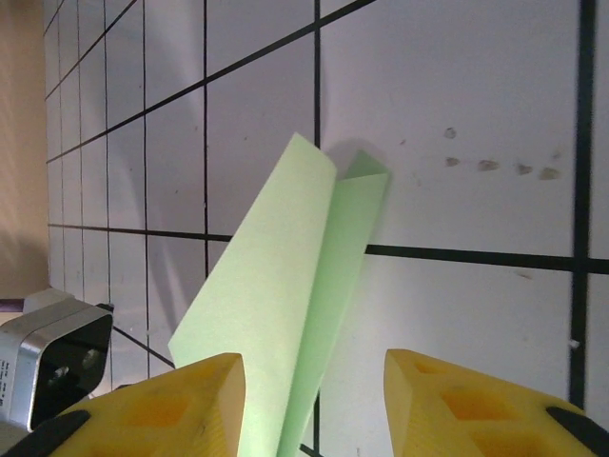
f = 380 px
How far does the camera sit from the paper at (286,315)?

roughly 14.9 cm

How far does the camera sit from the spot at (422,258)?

roughly 13.5 cm

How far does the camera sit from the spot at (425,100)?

roughly 13.3 cm

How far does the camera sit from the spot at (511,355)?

roughly 11.5 cm

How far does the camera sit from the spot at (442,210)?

roughly 13.0 cm

